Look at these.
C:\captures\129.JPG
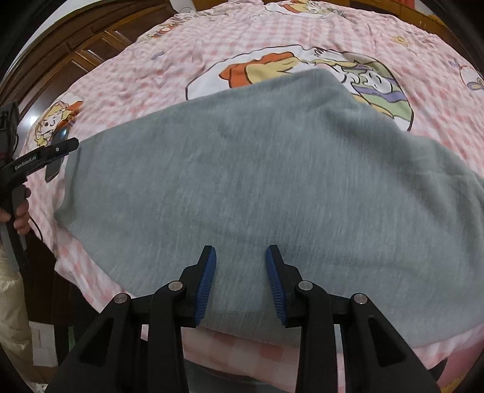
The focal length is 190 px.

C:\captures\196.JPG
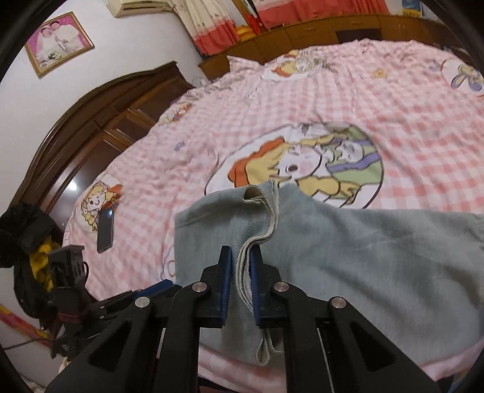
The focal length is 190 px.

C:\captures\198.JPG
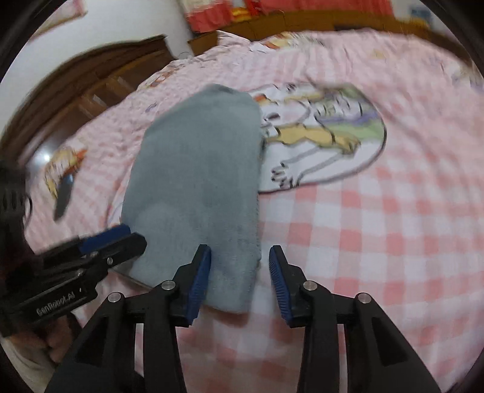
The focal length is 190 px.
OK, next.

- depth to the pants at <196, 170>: 14.4 cm
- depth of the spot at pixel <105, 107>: 78.2 cm
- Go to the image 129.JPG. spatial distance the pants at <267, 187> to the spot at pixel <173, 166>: 8.0 cm
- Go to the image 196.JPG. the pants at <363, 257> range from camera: 15.0 cm
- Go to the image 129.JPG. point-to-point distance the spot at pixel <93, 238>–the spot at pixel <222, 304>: 16.6 cm
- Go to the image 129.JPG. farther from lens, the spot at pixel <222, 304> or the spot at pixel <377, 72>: the spot at pixel <377, 72>
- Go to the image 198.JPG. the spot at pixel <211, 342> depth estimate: 10.8 cm
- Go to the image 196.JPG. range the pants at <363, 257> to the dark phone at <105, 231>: 65.5 cm
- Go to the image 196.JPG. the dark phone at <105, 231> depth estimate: 48.0 cm
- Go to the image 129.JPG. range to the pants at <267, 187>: 12.5 cm
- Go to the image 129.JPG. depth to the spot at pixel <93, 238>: 16.0 cm
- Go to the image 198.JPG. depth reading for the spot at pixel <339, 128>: 17.9 cm
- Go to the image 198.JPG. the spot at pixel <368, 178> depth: 13.5 cm
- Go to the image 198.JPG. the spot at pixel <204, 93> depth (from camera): 18.0 cm
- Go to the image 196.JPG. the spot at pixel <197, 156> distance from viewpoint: 50.9 cm
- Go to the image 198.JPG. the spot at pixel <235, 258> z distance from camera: 11.6 cm
